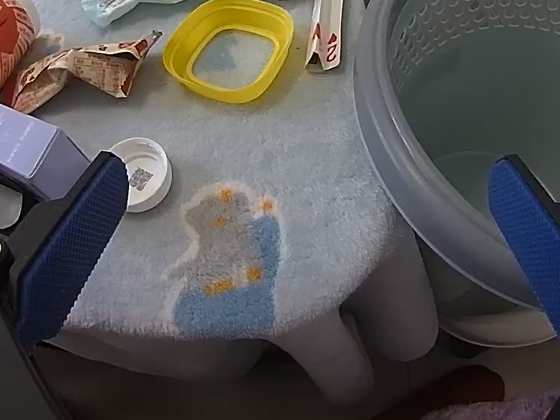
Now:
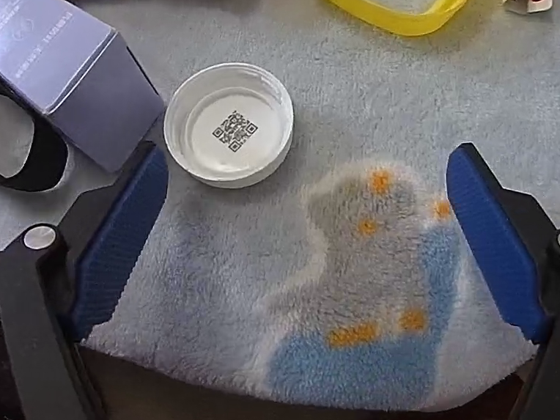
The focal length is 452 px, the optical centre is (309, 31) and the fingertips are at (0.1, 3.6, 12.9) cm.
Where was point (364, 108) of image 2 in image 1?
[213, 152]
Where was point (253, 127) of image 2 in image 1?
[150, 174]
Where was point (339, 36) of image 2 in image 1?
[196, 111]
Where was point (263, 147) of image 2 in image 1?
[155, 185]
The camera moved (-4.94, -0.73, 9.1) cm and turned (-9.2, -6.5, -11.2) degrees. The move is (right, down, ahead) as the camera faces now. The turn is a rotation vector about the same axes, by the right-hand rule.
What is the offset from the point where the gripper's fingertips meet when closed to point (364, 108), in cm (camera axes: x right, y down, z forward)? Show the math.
Same point in image 1: (213, 152)
Lens distortion: small
Corrected for the turn = (213, 152) rotated by (9.2, 6.5, 11.2) degrees = (253, 61)
Parallax in x = 253 − 364 = -111 px
Pixels from centre = 253 − 309 = -56 px
Depth = (focal length × move right − pixels from centre × move ahead) / parallax = (452 × (-4.94) − (-56) × 9.1) / (-111) = (-2232.88 − (-509.6)) / (-111) = -1723.28 / (-111) = 15.5 cm
Right of the camera = (x − centre x) × depth / focal length = (364 − 309) × 15.5 / 452 = 1.9 cm
Down from the camera = (y − centre y) × depth / focal length = (108 − 31) × 15.5 / 452 = 2.6 cm
Offset = (right, down, depth) − fingertips = (1.9, 2.6, 15.5) − (0.1, 3.6, 12.9) = (1.8, -1.0, 2.6) cm
Between the fingers? no
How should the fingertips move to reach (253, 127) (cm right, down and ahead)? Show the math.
Same point in image 1: (150, 174)
Lens distortion: too large to triangulate
Depth ≈ 14.2 cm
Right of the camera = (x − centre x) × depth / focal length = (253 − 309) × 14.2 / 452 = -1.8 cm
Down from the camera = (y − centre y) × depth / focal length = (127 − 31) × 14.2 / 452 = 3.0 cm
Offset = (right, down, depth) − fingertips = (-1.8, 3.0, 14.2) − (0.1, 3.6, 12.9) = (-1.9, -0.6, 1.3) cm
Between the fingers? maybe
